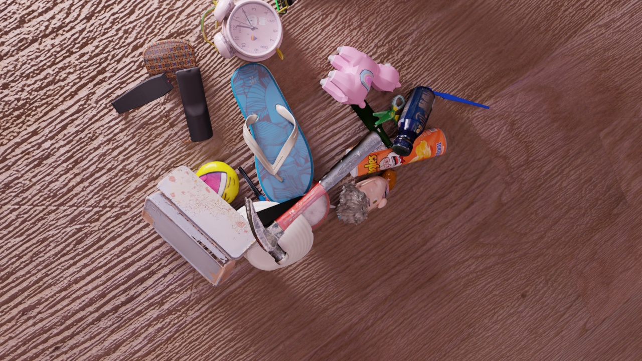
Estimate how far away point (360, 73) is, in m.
0.902
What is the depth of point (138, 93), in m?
0.850
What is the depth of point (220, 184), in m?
0.913
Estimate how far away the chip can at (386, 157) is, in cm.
99.9
